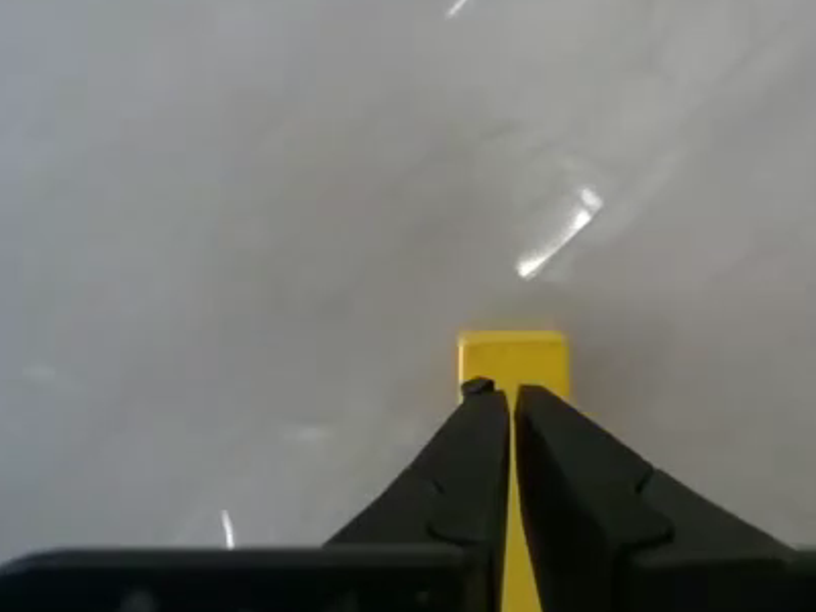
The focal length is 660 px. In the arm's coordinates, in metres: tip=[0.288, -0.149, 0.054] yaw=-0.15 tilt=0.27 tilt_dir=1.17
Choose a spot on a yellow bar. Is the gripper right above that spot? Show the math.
Yellow bar: at (517, 358)
Spot straight below the gripper: (481, 357)
Error right in the image ≈ 0.008 m
Error up in the image ≈ 0.000 m
Image right, in the arm's axes = (cos(yaw), sin(yaw)) = (cos(-0.15), sin(-0.15)) = (0.989, -0.149)
Image up, in the arm's axes = (-sin(yaw), cos(yaw)) = (0.149, 0.989)
Move = error right · image right + error up · image up = 0.008 · (0.989, -0.149) + 0.000 · (0.149, 0.989) = (0.008, -0.001) m
Goal = tip + move = (0.288, -0.149) + (0.008, -0.001) = (0.296, -0.150) m
Distance to move = √(0.008² + (-0.001)²) = 0.008 m
Lined up (within 0.02 m)? 0.008 < 0.02, so yes
